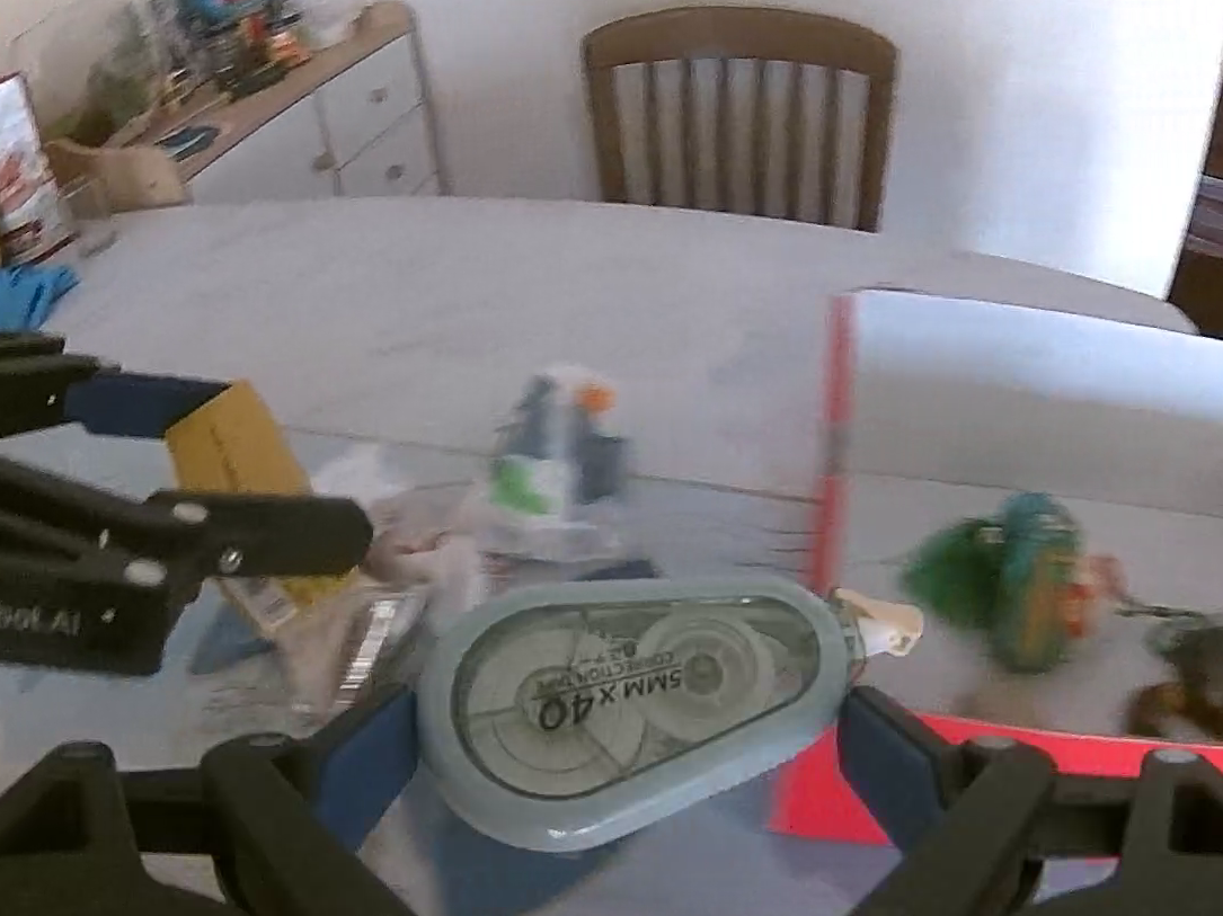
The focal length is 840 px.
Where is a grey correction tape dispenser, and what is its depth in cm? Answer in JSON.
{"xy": [637, 711], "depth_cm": 13.6}
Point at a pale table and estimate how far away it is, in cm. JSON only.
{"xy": [383, 300], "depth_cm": 59.6}
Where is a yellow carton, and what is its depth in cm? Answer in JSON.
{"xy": [237, 441], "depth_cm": 19.9}
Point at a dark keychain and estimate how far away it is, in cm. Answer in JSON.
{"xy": [1201, 672], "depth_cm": 31.0}
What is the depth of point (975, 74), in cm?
106.9
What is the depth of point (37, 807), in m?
0.067
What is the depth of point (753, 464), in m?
0.449
